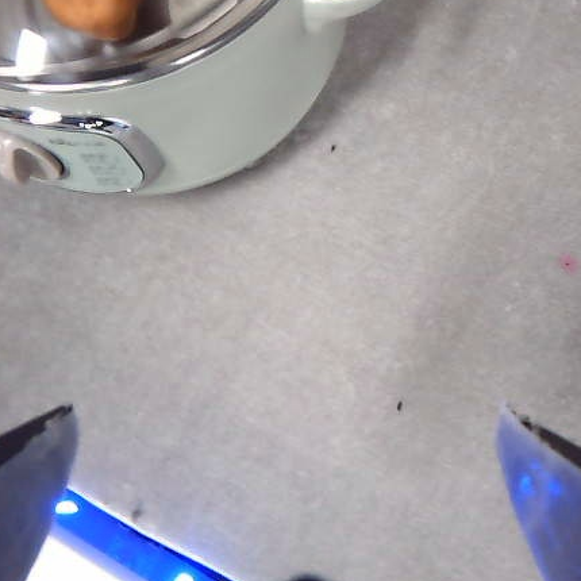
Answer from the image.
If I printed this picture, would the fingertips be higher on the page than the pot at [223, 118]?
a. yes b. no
b.
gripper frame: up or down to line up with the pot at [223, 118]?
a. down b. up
b.
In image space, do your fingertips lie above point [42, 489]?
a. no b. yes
b.
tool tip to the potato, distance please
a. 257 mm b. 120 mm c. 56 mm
a.
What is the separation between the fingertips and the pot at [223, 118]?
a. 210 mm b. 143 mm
a.
